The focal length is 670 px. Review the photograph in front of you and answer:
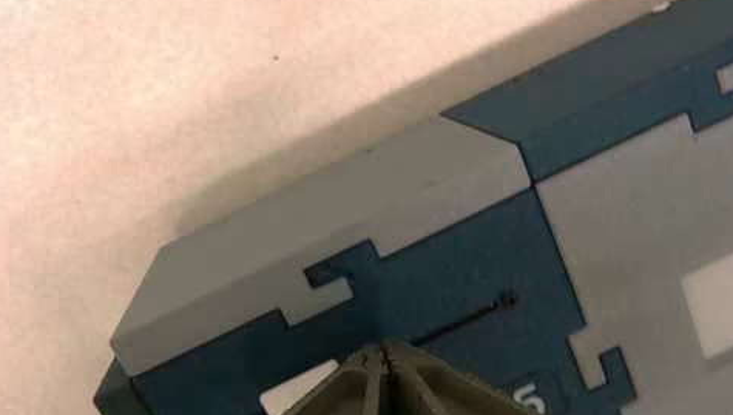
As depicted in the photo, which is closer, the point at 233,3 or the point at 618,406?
the point at 618,406

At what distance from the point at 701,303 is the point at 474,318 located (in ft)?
0.18

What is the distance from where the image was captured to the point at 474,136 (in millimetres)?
166

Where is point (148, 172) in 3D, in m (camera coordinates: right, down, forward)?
(-0.072, -0.012, 0.219)

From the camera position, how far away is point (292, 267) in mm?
144

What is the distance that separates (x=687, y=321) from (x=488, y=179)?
6.2cm

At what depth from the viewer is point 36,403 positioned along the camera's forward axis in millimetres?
231

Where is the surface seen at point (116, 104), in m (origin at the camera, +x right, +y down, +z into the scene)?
(-0.080, -0.033, 0.213)

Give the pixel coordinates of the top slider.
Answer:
(300, 389)

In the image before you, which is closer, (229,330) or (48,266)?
(229,330)

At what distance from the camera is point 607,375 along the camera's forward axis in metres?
0.16

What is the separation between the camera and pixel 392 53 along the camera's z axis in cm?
22.1

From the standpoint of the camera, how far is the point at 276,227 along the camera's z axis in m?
0.17

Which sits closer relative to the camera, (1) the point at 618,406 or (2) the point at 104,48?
(1) the point at 618,406

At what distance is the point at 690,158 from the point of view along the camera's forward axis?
151 mm

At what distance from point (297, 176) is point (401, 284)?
88 millimetres

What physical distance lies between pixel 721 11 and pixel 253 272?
0.13m

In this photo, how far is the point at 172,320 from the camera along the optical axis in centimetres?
14.2
